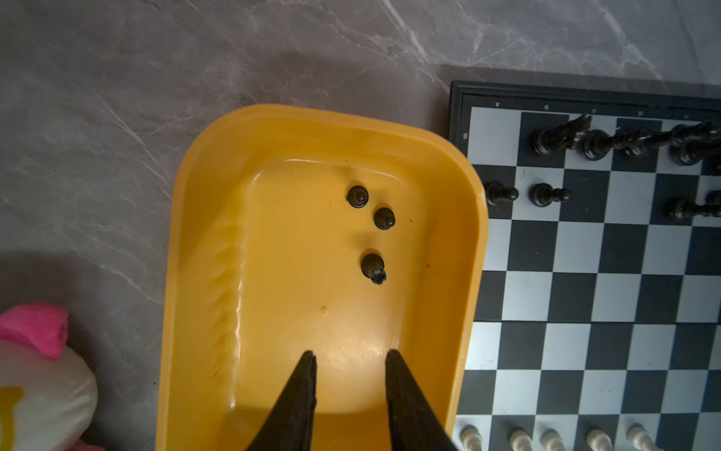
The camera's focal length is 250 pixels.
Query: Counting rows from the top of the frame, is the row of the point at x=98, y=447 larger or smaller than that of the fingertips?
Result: Larger.
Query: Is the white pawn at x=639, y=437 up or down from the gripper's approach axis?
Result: Down.
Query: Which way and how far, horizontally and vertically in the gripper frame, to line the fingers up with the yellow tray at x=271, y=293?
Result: Left by 6.0 cm; down by 4.6 cm.
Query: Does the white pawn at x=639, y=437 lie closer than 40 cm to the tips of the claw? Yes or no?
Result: Yes.
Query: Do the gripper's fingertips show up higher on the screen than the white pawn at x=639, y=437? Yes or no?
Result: Yes.
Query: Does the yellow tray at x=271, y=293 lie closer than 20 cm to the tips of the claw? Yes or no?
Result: Yes.
